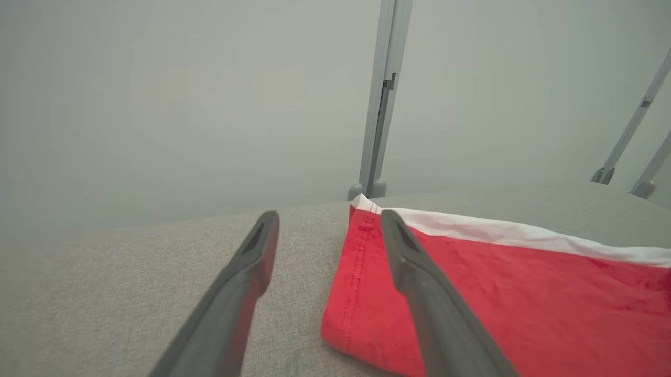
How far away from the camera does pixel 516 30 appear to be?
1.947 feet

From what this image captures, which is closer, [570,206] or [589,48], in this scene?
[570,206]

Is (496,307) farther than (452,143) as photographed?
No

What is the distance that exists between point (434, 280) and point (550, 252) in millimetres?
211

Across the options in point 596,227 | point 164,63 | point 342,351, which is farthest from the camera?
point 164,63

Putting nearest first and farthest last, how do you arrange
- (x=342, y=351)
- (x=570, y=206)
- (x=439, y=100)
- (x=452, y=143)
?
(x=342, y=351)
(x=570, y=206)
(x=439, y=100)
(x=452, y=143)

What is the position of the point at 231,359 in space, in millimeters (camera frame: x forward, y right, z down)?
(59, -25, 37)

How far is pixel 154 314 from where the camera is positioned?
0.607ft

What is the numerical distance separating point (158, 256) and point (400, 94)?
0.572 metres

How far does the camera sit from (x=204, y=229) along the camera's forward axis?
11.37 inches

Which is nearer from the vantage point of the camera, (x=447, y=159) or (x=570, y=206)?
(x=570, y=206)

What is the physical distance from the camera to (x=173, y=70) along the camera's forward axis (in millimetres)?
440

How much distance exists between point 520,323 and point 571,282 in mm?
69

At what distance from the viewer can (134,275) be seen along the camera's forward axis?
21.9 cm

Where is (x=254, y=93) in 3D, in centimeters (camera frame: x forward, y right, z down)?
(50.0, -16.1, -21.0)

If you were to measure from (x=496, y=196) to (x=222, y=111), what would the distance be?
0.511 metres

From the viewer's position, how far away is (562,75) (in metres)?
0.694

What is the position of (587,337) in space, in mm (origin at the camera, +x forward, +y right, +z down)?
(151, 155, 85)

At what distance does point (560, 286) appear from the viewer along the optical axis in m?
0.184

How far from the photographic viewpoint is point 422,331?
0.069m

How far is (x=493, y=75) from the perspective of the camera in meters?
0.639

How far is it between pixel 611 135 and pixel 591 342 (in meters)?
1.161

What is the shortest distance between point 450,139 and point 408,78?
0.219 meters
